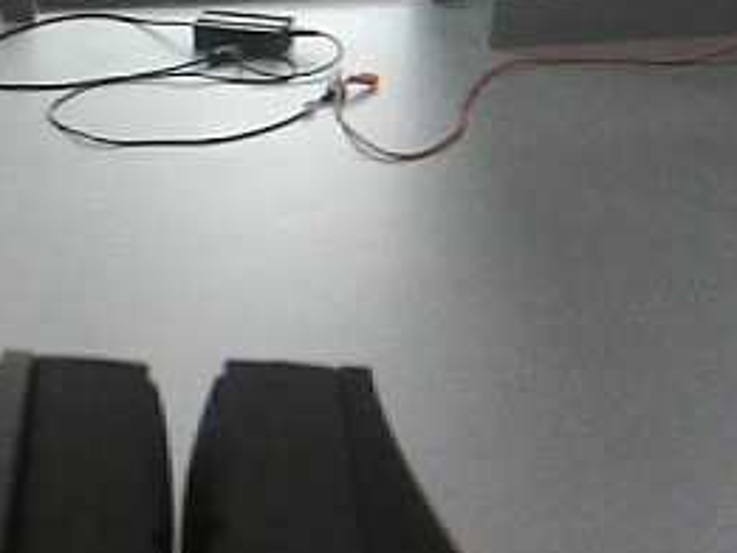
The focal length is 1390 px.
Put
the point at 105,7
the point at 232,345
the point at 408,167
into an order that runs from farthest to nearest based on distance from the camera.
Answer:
1. the point at 105,7
2. the point at 408,167
3. the point at 232,345

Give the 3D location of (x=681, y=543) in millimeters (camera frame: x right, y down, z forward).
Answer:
(282, 242, 1388)

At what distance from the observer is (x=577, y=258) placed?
5.939 feet

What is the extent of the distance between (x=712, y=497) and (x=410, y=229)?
0.57 m

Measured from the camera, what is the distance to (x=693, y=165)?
202.1 centimetres

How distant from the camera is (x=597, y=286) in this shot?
1.76 metres

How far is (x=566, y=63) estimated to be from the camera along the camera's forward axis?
2320 millimetres

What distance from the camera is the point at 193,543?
0.10m

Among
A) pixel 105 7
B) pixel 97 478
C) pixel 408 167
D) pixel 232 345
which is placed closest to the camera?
pixel 97 478

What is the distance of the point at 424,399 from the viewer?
5.127 feet

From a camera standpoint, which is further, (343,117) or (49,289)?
(343,117)

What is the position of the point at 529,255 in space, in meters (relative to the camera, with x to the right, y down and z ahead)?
(0.199, -0.028, 1.815)

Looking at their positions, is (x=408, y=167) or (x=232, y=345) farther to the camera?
(x=408, y=167)

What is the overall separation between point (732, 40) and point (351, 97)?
648 millimetres

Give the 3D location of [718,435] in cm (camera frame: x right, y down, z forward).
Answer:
(34.8, 15.8, 152.2)

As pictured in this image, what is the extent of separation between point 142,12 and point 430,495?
4.504ft

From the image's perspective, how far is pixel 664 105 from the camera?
2.18 meters

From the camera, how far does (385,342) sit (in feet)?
5.42

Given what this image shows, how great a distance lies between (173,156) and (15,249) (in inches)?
12.73

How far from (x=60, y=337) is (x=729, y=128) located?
1037mm

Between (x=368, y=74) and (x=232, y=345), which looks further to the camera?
(x=368, y=74)

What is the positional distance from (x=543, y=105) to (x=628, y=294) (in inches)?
20.68

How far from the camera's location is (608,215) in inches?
74.90
